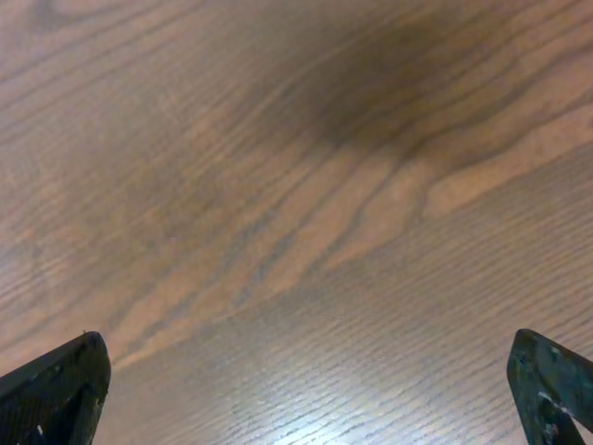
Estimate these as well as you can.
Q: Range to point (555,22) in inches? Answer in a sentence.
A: The camera is separated from point (555,22) by 8.9 in.
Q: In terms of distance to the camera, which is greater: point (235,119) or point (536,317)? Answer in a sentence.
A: Seen from the camera, of point (235,119) and point (536,317) the further one is point (235,119).
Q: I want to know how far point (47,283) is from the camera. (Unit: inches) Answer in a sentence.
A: The z-distance from the camera to point (47,283) is 11.3 in.
